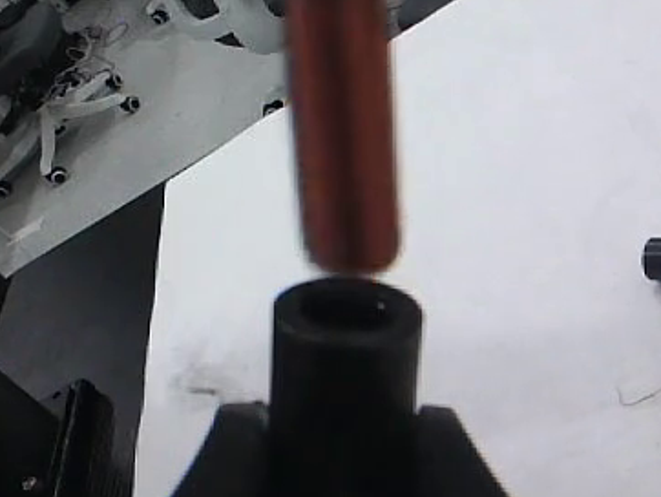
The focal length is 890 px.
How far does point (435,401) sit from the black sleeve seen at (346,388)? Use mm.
279 mm

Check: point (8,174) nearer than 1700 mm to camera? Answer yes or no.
no

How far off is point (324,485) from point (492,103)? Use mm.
424 mm

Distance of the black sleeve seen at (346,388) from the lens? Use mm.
101 mm

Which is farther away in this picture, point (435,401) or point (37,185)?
point (37,185)

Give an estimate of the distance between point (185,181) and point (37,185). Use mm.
1883 mm

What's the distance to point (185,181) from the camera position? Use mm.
647 mm

